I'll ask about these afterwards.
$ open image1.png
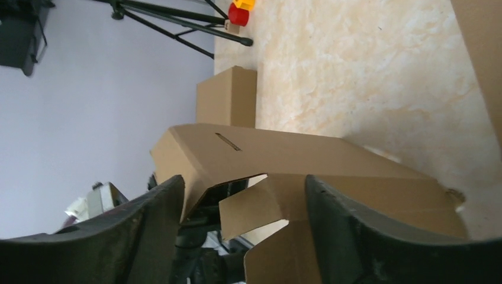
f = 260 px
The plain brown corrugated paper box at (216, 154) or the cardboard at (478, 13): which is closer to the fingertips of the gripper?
the plain brown corrugated paper box
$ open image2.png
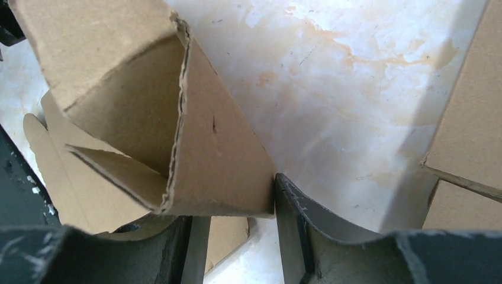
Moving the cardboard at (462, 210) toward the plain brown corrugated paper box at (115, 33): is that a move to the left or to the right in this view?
left
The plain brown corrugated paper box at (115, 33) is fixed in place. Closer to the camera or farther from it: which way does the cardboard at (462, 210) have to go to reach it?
closer
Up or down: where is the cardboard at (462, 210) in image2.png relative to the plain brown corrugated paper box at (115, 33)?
down
